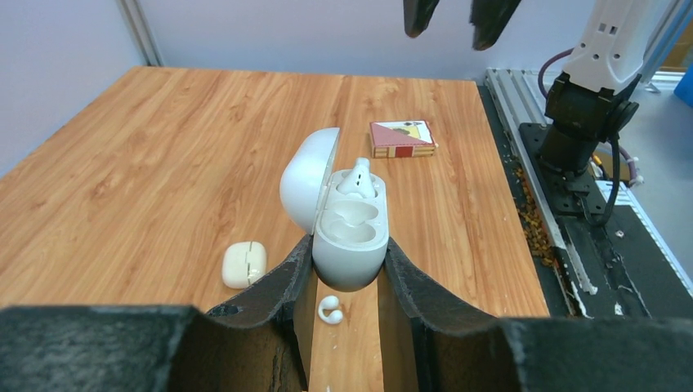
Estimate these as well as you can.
Input: Who's farther from the camera here, the surface at (x=100, y=265) or the surface at (x=270, y=147)?
Output: the surface at (x=270, y=147)
Input: Depth comparison between the desk @ (x=163, y=163) and the surface at (x=553, y=308): which is farther?
Output: the desk @ (x=163, y=163)
Input: i need the depth for the small box @ (x=402, y=138)
I need it in inches.
Output: 21 in
